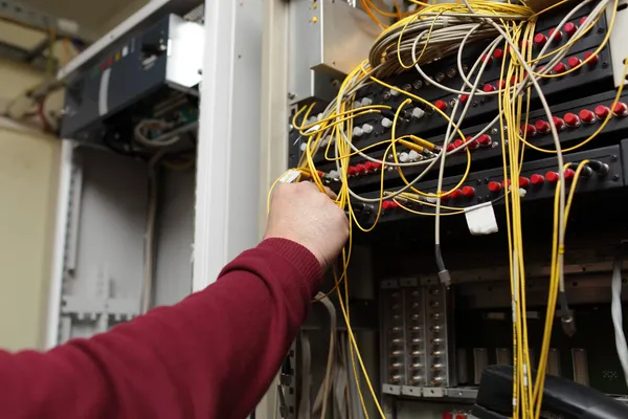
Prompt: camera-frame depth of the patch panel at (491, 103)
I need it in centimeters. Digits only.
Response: 109.4

